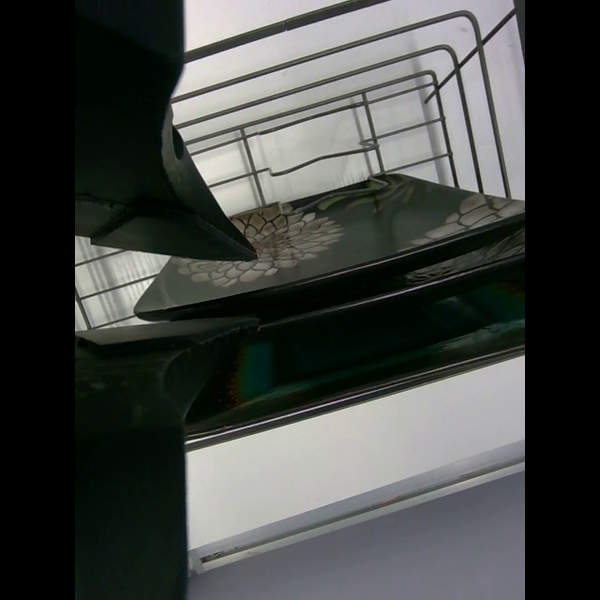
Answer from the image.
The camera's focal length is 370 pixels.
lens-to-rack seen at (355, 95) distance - 0.33 meters.
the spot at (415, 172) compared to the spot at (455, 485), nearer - The spot at (415, 172).
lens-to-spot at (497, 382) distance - 0.38 meters.
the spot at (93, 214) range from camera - 0.08 meters.
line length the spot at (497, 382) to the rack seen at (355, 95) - 0.32 meters.
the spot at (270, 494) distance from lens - 0.39 meters.
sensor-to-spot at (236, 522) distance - 0.40 meters.
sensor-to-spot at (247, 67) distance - 0.32 meters.
